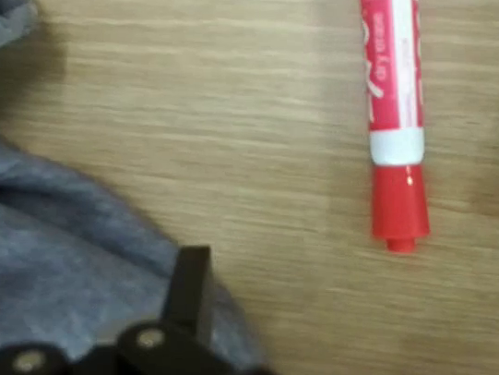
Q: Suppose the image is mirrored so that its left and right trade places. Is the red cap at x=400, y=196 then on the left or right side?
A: Left
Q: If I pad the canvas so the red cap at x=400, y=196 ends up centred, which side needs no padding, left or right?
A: Left
